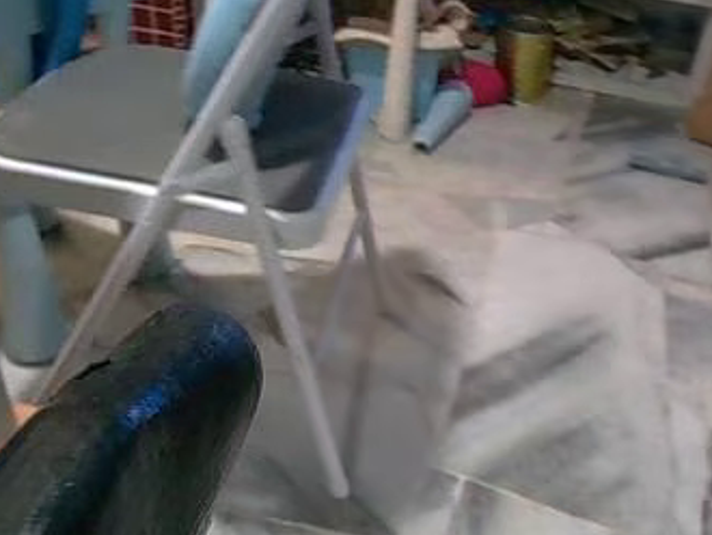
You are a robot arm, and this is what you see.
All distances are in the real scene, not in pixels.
Please compute the straight-line distance between pixel (341, 117) and pixel (398, 63). No need to be exact. Spell it out.

thirty-three inches

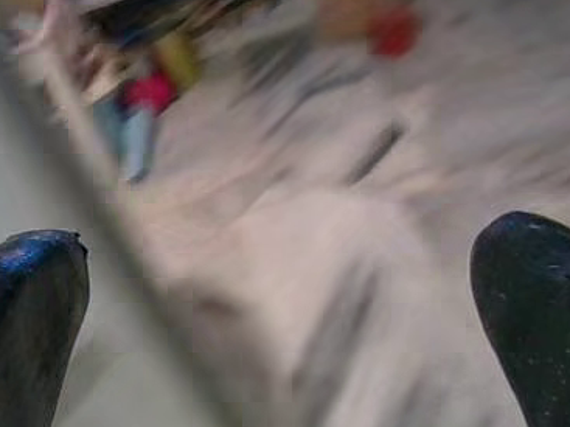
Please compute the straight-line distance between pixel (503, 348) and pixel (25, 252). No need to be exact. Spell it out.

three inches

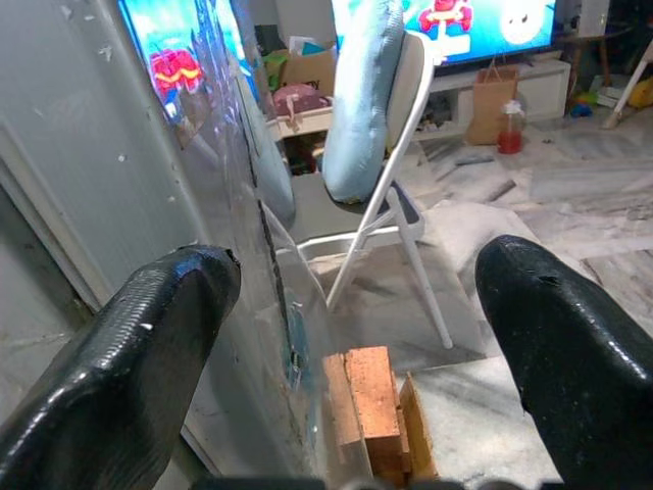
Please compute the straight-line distance between pixel (233, 467) and pixel (60, 304). No need to be exact. Spell it out.

four inches

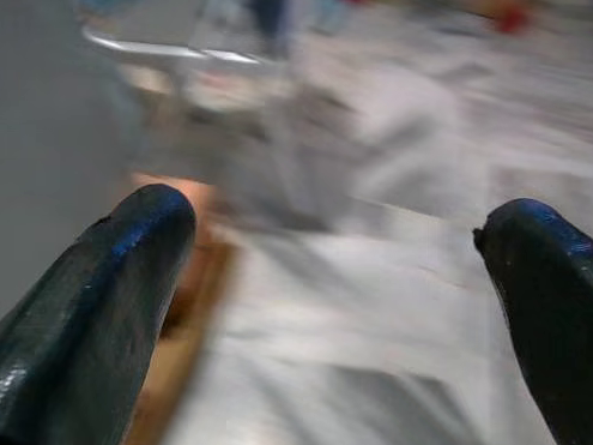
Please compute the straight-line distance between pixel (324, 396) and pixel (222, 367). No need to be exact. Spell it out.

seven inches

